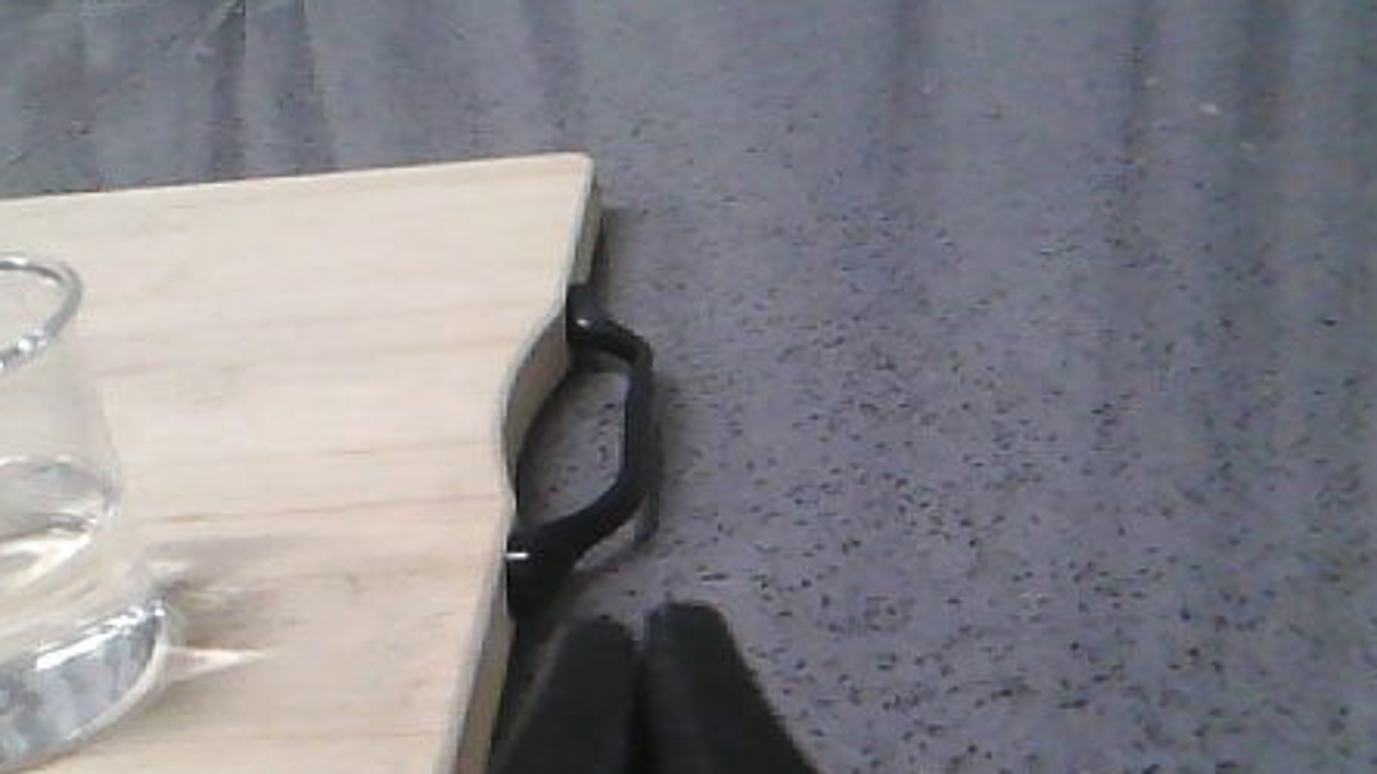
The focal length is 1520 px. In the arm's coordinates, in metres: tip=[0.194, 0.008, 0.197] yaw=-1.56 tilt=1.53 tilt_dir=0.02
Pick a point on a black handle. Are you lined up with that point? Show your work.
Black handle: pixel (542, 551)
Where the gripper would land if lowered straight down: below the image
Gap right in the image ≈ -0.029 m
Gap up in the image ≈ 0.126 m
Image right, in the arm's axes = (cos(yaw), sin(yaw)) = (cos(-1.56), sin(-1.56)) = (0.011, -1.000)
Image up, in the arm's axes = (-sin(yaw), cos(yaw)) = (1.000, 0.011)
Move = gap right * image right + gap up * image up = -0.029 * (0.011, -1.000) + 0.126 * (1.000, 0.011) = (0.126, 0.030) m
Target = tip + move = (0.194, 0.008) + (0.126, 0.030) = (0.320, 0.038) m
Length of the move = sqrt(0.126^2 + 0.030^2) = 0.130 m
Lined up (within 0.02 m)? 0.130 >= 0.02, so no
